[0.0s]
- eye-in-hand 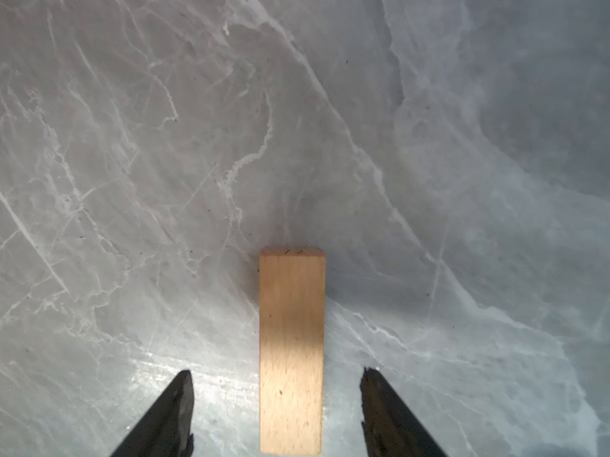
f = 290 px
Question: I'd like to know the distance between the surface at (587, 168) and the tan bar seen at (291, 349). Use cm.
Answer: The distance is about 13.2 cm.

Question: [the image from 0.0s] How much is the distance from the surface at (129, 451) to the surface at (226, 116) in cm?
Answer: The distance is about 10.3 cm.

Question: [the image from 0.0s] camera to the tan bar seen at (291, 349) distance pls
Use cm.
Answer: The depth is 11.4 cm.

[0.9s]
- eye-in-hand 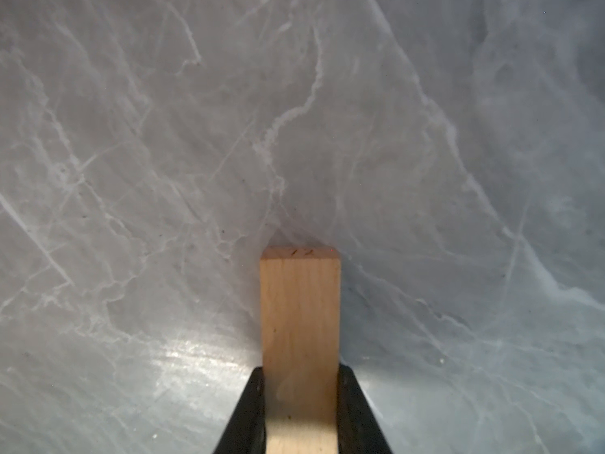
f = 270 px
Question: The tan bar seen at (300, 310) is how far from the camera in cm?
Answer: The depth is 8.4 cm.

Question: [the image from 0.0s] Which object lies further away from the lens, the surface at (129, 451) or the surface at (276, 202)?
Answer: The surface at (276, 202) sits farther back.

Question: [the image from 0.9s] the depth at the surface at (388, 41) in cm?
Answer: It's about 8.6 cm away.

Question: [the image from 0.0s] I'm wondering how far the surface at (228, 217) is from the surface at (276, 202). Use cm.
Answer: Roughly 2.1 cm in a straight line.

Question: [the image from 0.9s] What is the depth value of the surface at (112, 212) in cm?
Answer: About 9.5 cm from the camera.

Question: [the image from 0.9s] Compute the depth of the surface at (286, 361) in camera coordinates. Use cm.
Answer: 8.5 cm.

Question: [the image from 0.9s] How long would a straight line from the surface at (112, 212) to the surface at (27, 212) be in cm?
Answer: They're about 3.0 cm apart.

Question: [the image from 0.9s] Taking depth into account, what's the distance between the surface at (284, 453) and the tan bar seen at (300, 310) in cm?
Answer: Close to 4.4 cm.

